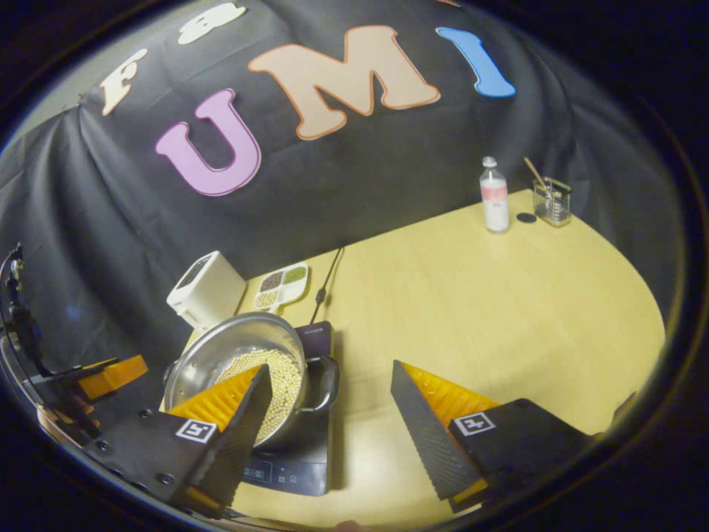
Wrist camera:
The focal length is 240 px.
- Which is at a greater distance from the camera, pixel (490,263) or the pot @ (238,362)?
= pixel (490,263)
- In this picture, how far from the camera is pixel (222,153), in centimeters?
= 45.6
- How far into the scene is pixel (335,410), counting from the camera, in centimeters?
= 29.9
